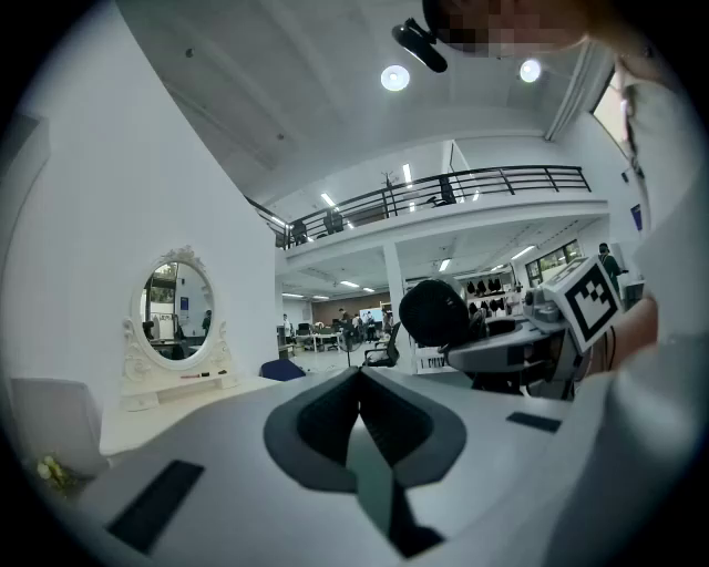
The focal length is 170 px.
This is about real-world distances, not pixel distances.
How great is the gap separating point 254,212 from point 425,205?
312.9cm

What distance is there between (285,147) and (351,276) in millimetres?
4146

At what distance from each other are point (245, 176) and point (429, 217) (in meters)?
5.137

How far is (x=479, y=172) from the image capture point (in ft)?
8.336

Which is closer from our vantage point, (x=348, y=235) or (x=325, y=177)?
(x=348, y=235)

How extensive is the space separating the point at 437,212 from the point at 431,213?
10.2 centimetres

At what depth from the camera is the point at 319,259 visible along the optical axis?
343.5 cm

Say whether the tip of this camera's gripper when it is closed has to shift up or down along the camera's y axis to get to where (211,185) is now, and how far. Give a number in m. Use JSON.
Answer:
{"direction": "up", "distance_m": 0.756}

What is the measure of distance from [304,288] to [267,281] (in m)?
4.712

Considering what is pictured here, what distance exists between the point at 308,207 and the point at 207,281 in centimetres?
528.5

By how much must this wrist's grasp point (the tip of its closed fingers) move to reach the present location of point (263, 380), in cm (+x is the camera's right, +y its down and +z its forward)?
(-60.6, 57.8, 80.0)

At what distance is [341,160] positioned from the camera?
3785 mm

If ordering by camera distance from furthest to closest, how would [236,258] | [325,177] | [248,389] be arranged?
[325,177] → [236,258] → [248,389]

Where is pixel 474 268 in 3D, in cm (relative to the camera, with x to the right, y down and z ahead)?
(378.1, -45.9, 465.8)

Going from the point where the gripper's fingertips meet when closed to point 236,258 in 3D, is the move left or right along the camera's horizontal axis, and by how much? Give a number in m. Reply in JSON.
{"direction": "left", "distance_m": 0.897}

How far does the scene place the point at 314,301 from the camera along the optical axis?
703.7cm

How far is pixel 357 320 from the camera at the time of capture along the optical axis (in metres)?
6.406

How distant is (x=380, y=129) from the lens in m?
2.956

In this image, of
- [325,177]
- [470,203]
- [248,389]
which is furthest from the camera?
[325,177]

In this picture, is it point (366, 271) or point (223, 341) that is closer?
point (223, 341)

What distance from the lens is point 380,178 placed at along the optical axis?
4435 mm

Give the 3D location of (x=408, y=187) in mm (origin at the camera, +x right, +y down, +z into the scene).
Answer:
(1152, -2100, 3296)

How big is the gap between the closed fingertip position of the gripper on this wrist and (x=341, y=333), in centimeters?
628.2

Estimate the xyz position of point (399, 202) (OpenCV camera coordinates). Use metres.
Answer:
(0.911, -1.696, 3.238)

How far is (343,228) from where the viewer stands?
3.577 m

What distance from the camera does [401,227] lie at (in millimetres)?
2860

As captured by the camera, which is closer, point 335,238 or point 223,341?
point 223,341
